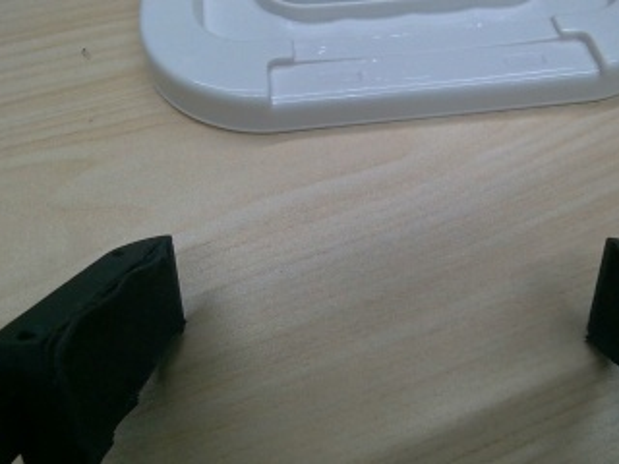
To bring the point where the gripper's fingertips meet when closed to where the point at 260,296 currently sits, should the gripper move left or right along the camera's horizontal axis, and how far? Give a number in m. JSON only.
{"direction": "left", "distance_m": 0.032}

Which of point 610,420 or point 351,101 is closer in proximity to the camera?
point 610,420

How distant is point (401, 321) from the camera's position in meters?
0.10

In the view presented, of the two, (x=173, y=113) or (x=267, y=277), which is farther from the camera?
(x=173, y=113)

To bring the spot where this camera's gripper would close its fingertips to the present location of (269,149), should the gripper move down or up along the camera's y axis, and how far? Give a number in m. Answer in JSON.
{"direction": "up", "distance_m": 0.030}

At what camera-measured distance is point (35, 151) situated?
0.13 metres

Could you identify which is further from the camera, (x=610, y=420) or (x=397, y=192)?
(x=397, y=192)

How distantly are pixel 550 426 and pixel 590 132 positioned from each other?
8.3cm

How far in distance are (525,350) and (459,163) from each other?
52 millimetres

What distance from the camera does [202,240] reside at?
0.11m

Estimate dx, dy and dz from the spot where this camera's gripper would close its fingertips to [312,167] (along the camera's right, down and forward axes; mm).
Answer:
(-20, -24, 5)

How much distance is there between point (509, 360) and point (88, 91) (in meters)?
0.14

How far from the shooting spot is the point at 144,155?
0.12m

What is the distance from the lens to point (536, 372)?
8.8 centimetres

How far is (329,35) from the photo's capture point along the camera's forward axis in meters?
0.13

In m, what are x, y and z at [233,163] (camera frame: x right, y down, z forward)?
(-0.021, -0.019, 0.119)

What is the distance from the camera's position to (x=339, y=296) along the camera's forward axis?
0.10 m

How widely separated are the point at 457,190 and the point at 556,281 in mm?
33

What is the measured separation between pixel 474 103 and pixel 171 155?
0.09m

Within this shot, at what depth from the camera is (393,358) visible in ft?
0.30

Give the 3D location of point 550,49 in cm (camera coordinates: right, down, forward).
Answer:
(6.9, -5.3, 11.4)

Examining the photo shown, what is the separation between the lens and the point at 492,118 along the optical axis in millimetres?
118

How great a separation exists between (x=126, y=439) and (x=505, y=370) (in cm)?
8.2

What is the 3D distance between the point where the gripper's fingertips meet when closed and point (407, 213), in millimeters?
13

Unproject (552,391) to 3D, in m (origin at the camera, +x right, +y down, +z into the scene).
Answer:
(0.053, 0.035, 0.086)
